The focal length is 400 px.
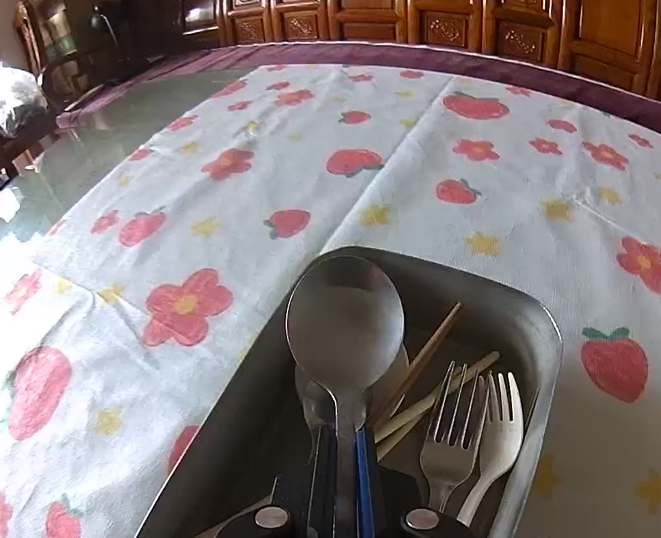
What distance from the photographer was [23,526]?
0.513 ft

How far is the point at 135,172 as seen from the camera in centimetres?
42.8

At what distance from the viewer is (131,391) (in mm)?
218

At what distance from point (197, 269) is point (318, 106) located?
281mm

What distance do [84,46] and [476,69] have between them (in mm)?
1476

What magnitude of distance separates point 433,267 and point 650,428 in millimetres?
156

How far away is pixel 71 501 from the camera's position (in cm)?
16.9

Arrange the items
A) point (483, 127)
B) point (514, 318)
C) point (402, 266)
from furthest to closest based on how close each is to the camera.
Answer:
point (483, 127) → point (402, 266) → point (514, 318)

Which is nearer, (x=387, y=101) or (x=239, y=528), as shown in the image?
(x=239, y=528)

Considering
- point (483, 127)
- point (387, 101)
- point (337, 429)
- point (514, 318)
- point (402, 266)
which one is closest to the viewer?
point (337, 429)

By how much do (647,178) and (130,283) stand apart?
500 millimetres

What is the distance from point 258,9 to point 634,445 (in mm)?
1555

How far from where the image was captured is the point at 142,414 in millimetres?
206

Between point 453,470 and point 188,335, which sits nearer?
point 453,470

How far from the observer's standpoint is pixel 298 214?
31.3 centimetres

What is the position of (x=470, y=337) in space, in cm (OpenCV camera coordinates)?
(7.2, 3.3, 19.4)

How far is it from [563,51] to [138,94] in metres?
1.052

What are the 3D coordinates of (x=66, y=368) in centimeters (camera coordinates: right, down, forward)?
(-19.3, 6.3, 23.9)

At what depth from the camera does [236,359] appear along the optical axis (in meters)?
0.225

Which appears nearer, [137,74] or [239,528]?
[239,528]

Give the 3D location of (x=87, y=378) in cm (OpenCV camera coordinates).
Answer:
(-16.7, 6.7, 23.0)

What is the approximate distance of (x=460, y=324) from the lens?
192 millimetres

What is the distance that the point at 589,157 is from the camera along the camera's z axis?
343 mm
